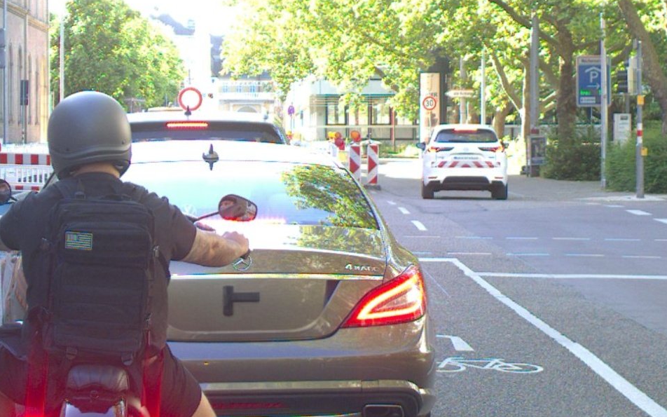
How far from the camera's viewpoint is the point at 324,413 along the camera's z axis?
9.63 m

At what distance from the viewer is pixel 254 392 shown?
9.56 meters

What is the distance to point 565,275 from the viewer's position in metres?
24.9

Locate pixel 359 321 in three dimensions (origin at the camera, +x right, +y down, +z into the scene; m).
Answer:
(0.10, 0.45, 9.71)

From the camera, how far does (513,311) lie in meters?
19.9

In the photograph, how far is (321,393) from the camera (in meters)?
9.59

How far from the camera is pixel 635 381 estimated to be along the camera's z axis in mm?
14563

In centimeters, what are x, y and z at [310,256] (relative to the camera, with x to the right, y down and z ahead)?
(-10, 19, 973)

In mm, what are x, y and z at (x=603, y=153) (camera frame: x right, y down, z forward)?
(8040, -1618, 71740)

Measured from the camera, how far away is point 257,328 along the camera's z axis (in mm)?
9713

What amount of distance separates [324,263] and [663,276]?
1576 centimetres

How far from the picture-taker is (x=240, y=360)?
975 cm

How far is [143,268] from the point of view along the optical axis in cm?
701
